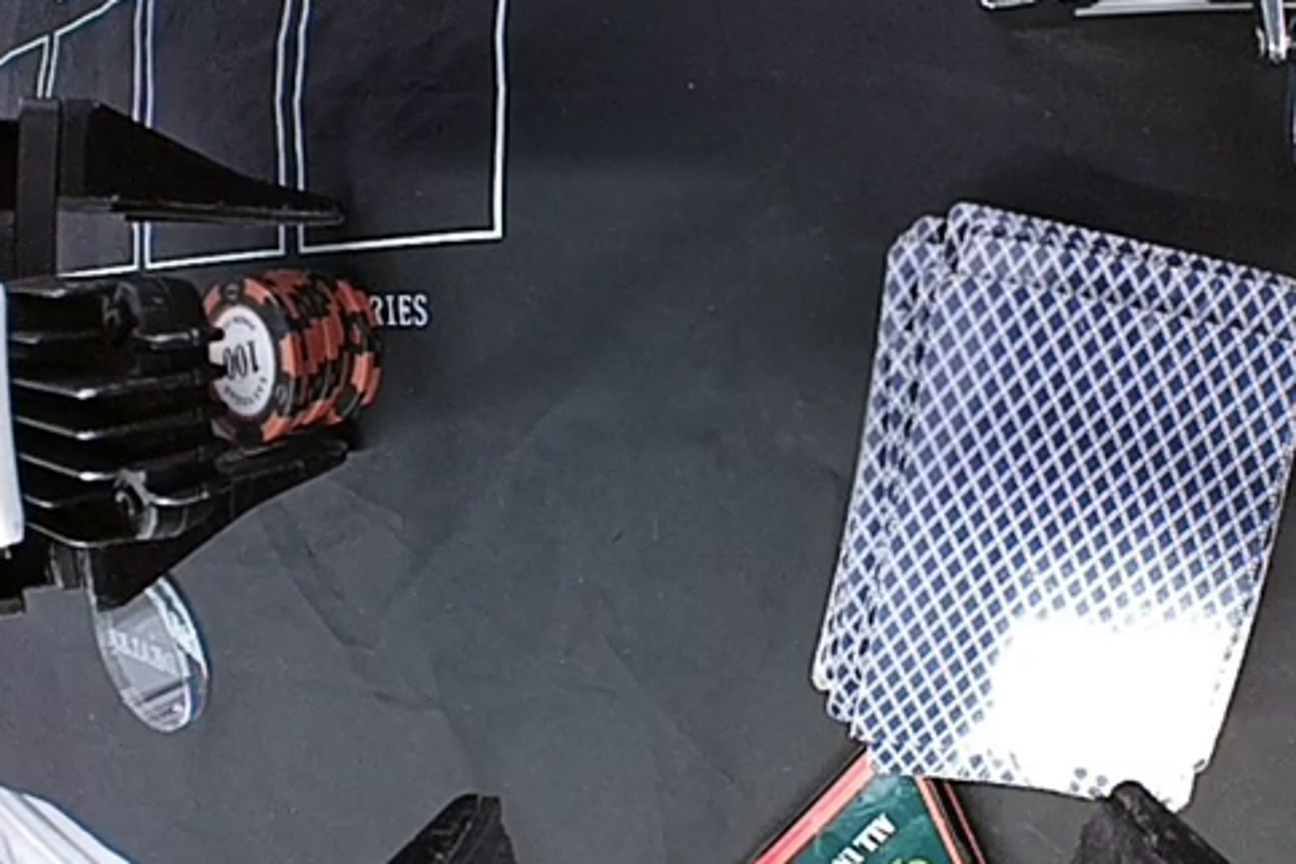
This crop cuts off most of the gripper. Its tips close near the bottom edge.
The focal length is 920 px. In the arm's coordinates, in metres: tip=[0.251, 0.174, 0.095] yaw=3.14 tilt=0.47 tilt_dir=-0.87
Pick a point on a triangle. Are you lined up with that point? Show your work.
Triangle: pixel (878, 862)
Spot straight below the gripper: (905, 648)
Offset right in the picture ≈ -0.009 m
Offset up in the picture ≈ -0.063 m
Picture right, in the arm's axes = (cos(yaw), sin(yaw)) = (cos(3.14), sin(3.14)) = (-1.000, 0.002)
Picture up, in the arm's axes = (-sin(yaw), cos(yaw)) = (-0.002, -1.000)
Move = offset right * picture right + offset up * picture up = -0.009 * (-1.000, 0.002) + (-0.063) * (-0.002, -1.000) = (0.009, 0.063) m
New position = tip + move = (0.251, 0.174) + (0.009, 0.063) = (0.260, 0.237) m
Distance to move = sqrt(0.009^2 + 0.063^2) = 0.064 m
Lined up (within 0.02 m)? 0.064 >= 0.02, so no
